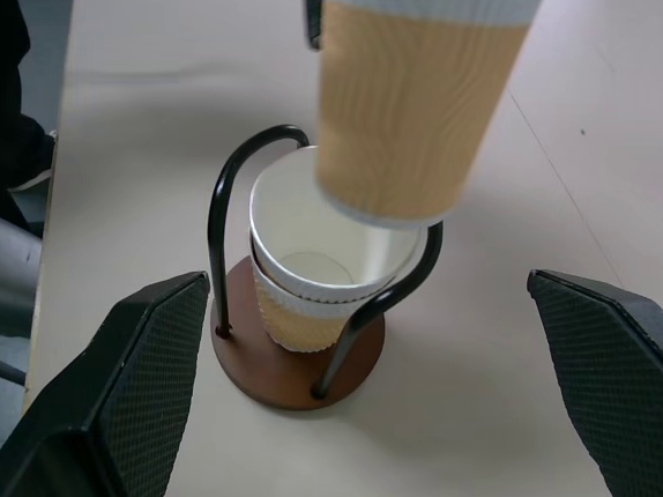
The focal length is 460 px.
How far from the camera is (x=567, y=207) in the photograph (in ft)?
1.214

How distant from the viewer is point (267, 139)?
0.615 ft

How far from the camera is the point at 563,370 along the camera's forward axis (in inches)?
3.54

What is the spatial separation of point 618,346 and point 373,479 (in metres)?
0.202

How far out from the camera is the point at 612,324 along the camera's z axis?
0.251ft

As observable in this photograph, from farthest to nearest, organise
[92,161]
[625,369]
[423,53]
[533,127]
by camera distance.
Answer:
[533,127]
[92,161]
[423,53]
[625,369]

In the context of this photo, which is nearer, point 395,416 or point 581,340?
point 581,340

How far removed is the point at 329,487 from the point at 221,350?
0.092 meters

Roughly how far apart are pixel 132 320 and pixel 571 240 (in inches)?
13.93

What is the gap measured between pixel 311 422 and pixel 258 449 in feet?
0.104

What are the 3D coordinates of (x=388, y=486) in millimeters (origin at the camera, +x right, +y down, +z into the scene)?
(30, 126, 244)

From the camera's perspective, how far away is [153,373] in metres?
0.071

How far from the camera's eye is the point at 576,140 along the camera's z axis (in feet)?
1.361

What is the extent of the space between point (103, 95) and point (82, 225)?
0.120m

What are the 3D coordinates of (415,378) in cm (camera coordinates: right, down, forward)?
(5.0, 7.8, 27.6)

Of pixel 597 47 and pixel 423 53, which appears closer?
pixel 423 53

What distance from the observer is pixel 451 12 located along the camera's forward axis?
0.300ft

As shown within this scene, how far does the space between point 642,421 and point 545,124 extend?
406 millimetres

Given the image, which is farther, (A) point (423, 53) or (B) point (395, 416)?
(B) point (395, 416)

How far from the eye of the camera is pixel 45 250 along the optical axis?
0.273 metres

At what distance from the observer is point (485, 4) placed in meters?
0.091

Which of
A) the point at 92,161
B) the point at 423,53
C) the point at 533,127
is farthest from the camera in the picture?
the point at 533,127

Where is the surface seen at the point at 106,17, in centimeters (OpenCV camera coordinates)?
(-19.6, -20.2, 38.6)
